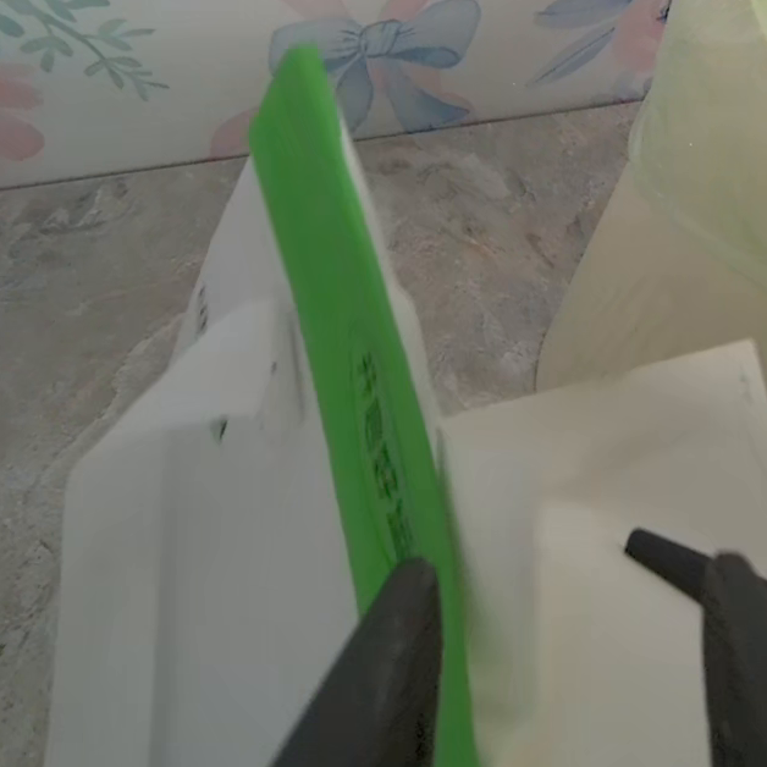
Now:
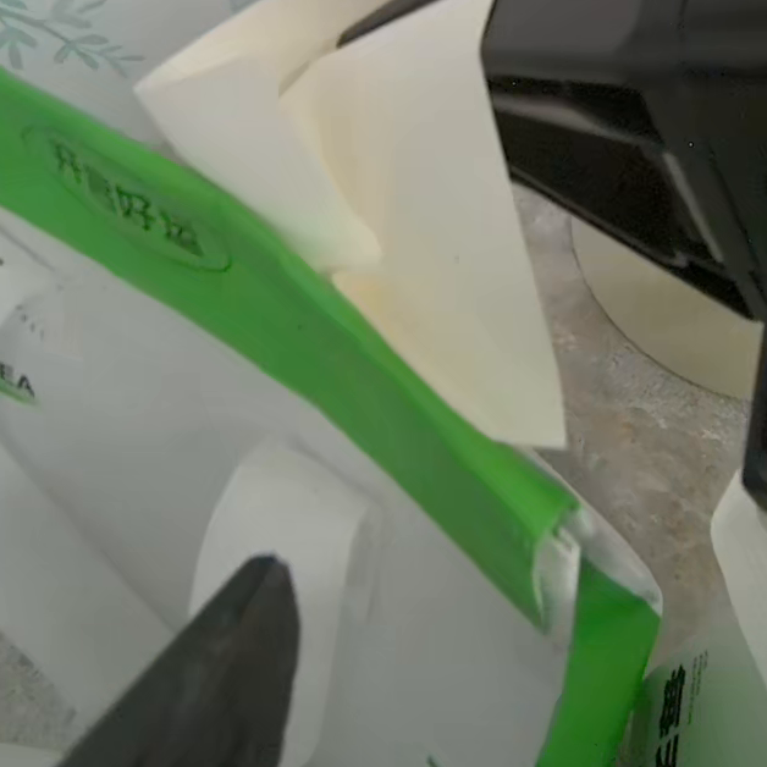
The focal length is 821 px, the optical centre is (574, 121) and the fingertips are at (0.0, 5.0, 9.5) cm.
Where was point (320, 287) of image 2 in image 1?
[459, 700]
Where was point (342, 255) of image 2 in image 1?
[519, 699]
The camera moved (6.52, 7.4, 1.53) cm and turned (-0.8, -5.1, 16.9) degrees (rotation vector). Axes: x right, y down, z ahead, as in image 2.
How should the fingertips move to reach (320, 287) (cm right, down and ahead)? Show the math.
Same point in image 1: (459, 700)
Lens distortion: small
With the camera's turn undone = (459, 700) rotated by (0.8, 5.1, -16.9) degrees = (702, 681)
Shift in y = 681 − 287 = 394 px
Pixels from centre = 681 − 121 = 560 px
Depth = (focal length × move down − pixels from centre × move ahead) / shift = (821 × 7.4 − 560 × 1.53) / 394 = (6075.4 − 856.8) / 394 = 5218.6 / 394 = 13.2 cm
Right of the camera ≈ -4.1 cm
Down from the camera ≈ 2.5 cm
Offset = (right, down, depth) − fingertips = (-4.1, 2.5, 13.2) − (0.0, 5.0, 9.5) = (-4.1, -2.5, 3.7) cm
Would closing now pinch that exact spot? no
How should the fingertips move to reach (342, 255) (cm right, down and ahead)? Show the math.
Same point in image 1: (519, 699)
Lens distortion: small
With the camera's turn undone = (519, 699) rotated by (0.8, 5.1, -16.9) degrees = (760, 667)
Shift in x = 760 − 342 = 418 px
Pixels from centre = 760 − 574 = 186 px
Depth = (focal length × move right − pixels from centre × move ahead) / shift = (821 × 6.52 − 186 × 1.53) / 418 = (5352.92 − 284.58) / 418 = 5068.34 / 418 = 12.1 cm
Right of the camera = (x − centre x) × depth / focal length = (342 − 574) × 12.1 / 821 = -3.4 cm
Down from the camera = (y − centre y) × depth / focal length = (255 − 121) × 12.1 / 821 = 2.0 cm
Offset = (right, down, depth) − fingertips = (-3.4, 2.0, 12.1) − (0.0, 5.0, 9.5) = (-3.4, -3.0, 2.6) cm
Would closing now pinch that exact spot? no
